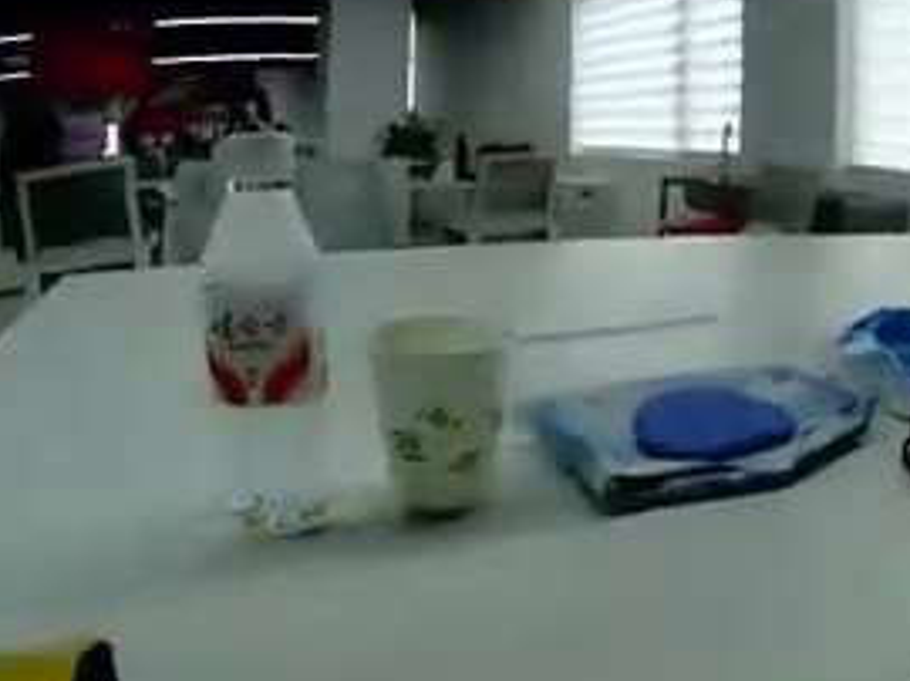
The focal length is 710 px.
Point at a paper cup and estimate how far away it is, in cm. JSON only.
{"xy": [439, 412], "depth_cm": 30.9}
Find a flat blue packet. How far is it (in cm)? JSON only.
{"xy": [702, 433], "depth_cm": 40.0}
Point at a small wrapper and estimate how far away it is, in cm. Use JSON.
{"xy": [281, 514], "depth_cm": 30.5}
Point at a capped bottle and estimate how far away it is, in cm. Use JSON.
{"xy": [261, 315], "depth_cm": 27.6}
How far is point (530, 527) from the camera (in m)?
0.325
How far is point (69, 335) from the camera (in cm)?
60.3
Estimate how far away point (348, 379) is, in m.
0.525
